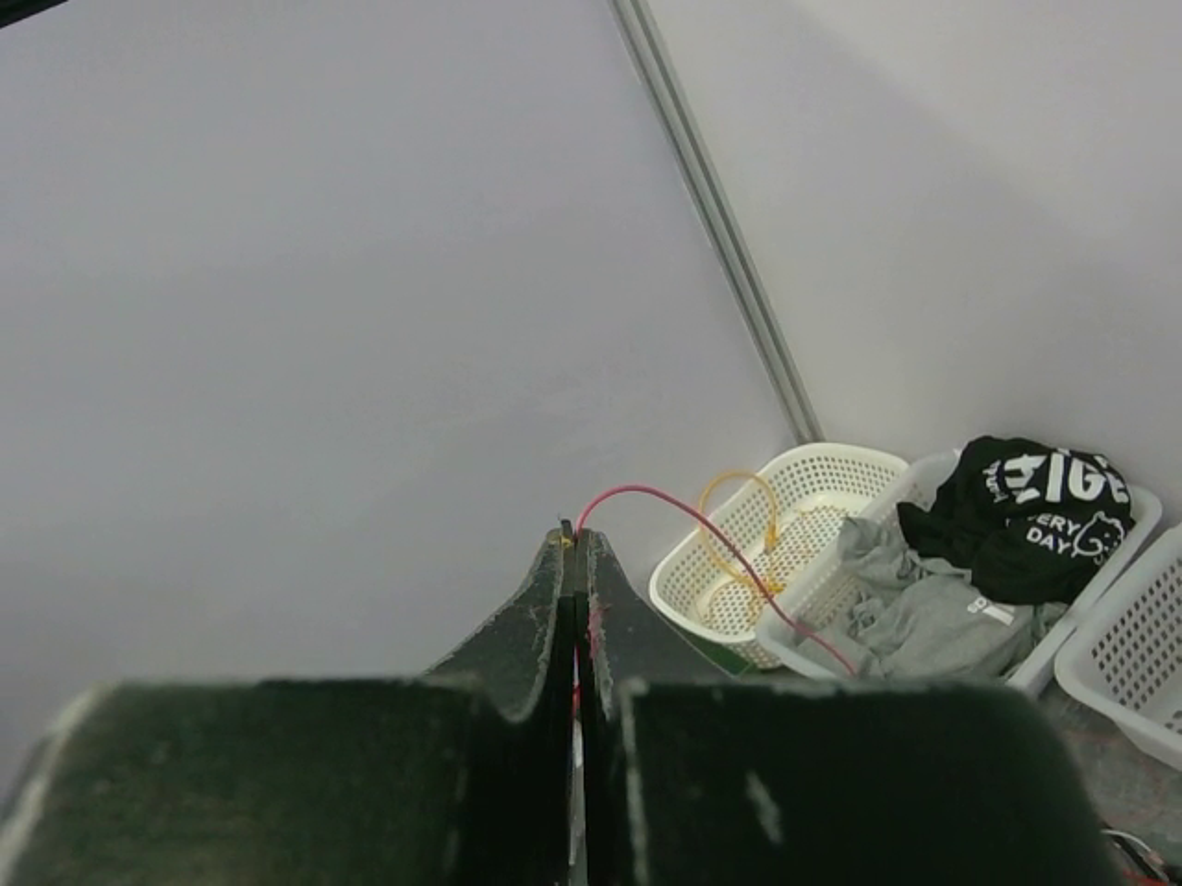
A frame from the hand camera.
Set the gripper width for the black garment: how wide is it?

168 millimeters.

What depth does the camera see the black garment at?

691 millimeters.

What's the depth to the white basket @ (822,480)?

1068 millimeters.

